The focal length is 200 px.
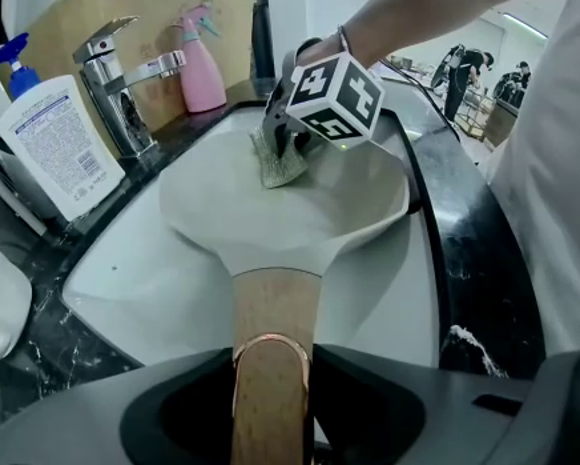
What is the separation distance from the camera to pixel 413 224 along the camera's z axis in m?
0.177

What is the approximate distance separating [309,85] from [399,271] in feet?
0.638

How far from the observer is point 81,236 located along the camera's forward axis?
146 mm

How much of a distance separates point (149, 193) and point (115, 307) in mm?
143

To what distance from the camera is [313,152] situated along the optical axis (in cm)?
32.6

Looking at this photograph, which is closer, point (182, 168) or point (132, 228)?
point (132, 228)

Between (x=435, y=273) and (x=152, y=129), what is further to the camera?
(x=152, y=129)

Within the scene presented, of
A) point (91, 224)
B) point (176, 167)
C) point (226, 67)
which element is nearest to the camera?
point (91, 224)

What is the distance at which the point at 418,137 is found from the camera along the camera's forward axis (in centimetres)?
25.0

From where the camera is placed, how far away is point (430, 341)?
105mm

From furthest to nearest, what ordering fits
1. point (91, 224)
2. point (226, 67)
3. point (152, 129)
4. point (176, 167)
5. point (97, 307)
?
point (226, 67) > point (152, 129) > point (176, 167) > point (91, 224) > point (97, 307)

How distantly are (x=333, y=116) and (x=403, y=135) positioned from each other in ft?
0.483

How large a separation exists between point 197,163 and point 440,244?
0.296 metres

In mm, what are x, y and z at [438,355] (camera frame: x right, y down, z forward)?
(93, 71, 97)

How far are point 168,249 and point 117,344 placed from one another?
10.1 cm

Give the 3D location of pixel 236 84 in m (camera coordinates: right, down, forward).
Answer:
(-0.147, -0.442, 0.518)

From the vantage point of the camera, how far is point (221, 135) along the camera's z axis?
1.042 ft

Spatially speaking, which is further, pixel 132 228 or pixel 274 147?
pixel 274 147

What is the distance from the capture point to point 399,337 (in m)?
0.109

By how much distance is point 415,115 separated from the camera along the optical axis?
32.6cm

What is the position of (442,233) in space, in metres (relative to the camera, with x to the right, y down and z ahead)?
(0.115, -0.001, 0.137)

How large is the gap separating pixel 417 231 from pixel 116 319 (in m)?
0.269

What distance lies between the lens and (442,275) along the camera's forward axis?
0.391 feet
